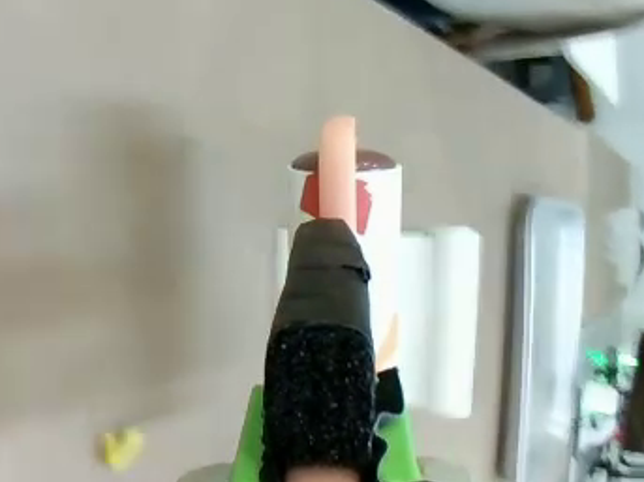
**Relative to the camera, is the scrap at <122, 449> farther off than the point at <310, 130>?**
No.

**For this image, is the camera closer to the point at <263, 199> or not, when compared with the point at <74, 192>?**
No.

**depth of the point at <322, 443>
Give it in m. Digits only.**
0.111

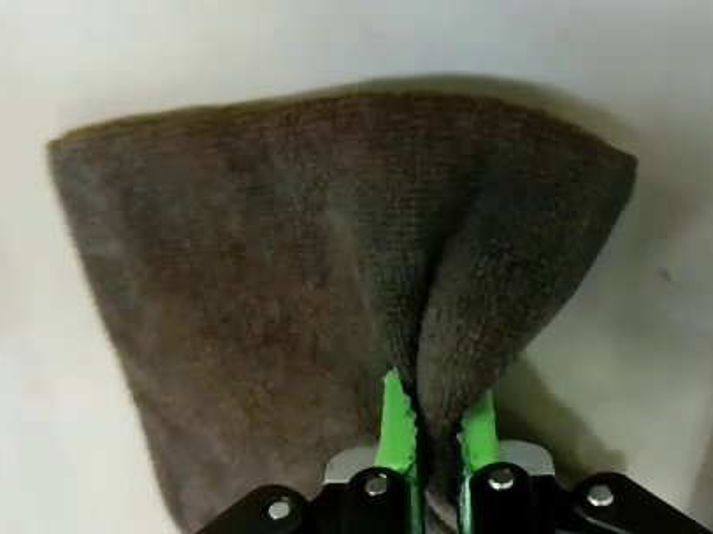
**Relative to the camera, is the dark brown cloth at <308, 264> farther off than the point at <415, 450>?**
Yes.

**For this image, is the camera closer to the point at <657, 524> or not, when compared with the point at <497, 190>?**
Yes.

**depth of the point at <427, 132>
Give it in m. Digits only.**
0.132

